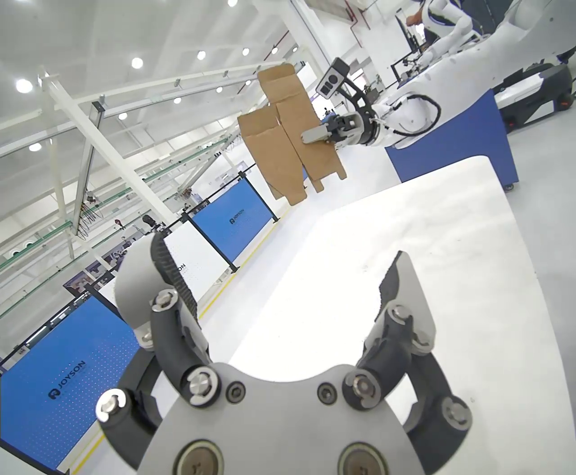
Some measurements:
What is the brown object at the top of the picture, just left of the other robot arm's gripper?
It is a piece of cardboard that looks like an unfolded or flattened box.
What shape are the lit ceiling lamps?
Round
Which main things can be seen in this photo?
A gripper, a white table, a robot arm holding flattened cardboard, blue and white partition panels, and ceiling lights are in view.
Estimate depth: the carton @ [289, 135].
Around 0.38 m.
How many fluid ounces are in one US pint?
16 fluid ounces
